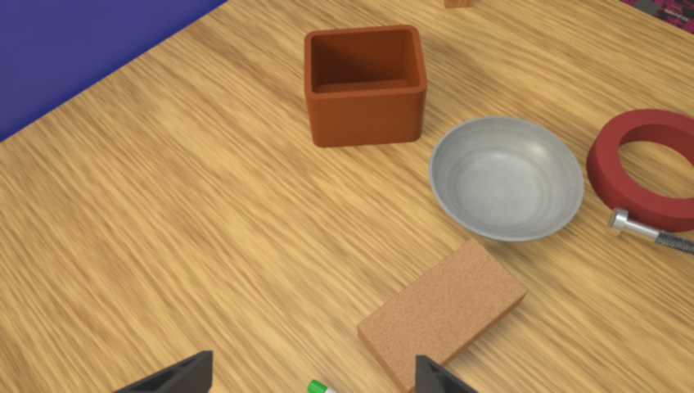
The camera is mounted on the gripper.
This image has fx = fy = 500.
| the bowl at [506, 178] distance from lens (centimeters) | 43.8 |
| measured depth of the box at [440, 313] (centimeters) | 35.1 |
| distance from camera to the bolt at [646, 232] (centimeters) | 39.2 |
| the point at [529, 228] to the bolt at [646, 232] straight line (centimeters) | 8.8 |
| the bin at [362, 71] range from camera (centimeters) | 49.7 |
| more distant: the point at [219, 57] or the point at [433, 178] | point at [219, 57] |
